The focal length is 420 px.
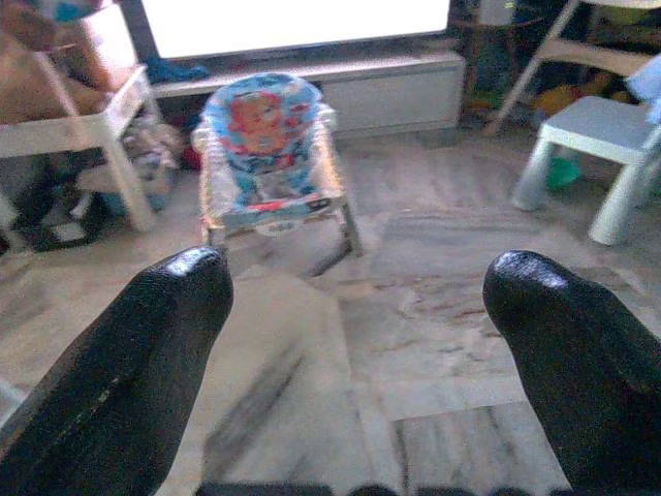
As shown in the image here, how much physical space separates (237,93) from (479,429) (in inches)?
47.29

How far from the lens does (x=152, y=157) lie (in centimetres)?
137.5

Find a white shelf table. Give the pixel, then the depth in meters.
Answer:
[71, 134], 1.161 meters

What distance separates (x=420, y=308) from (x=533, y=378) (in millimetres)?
1027

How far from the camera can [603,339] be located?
67mm

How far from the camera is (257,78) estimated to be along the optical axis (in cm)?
141.7

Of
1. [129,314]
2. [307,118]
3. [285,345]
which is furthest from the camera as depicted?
[307,118]

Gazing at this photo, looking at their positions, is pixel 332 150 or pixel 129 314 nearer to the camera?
pixel 129 314

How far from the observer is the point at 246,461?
83.9 cm

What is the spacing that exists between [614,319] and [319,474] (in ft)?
2.823

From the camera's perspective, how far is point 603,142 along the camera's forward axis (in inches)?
43.24

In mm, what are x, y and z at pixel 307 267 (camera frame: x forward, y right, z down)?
(1217, -73, 49)

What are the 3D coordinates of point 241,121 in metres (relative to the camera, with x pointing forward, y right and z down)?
(1.368, -0.298, -0.421)

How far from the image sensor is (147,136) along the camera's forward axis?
1407 millimetres

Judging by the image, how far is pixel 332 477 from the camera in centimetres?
81.1

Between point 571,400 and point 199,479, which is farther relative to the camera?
point 199,479

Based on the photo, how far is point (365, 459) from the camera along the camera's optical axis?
831 millimetres

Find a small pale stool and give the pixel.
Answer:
(595, 130)

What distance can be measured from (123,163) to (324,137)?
0.615 m
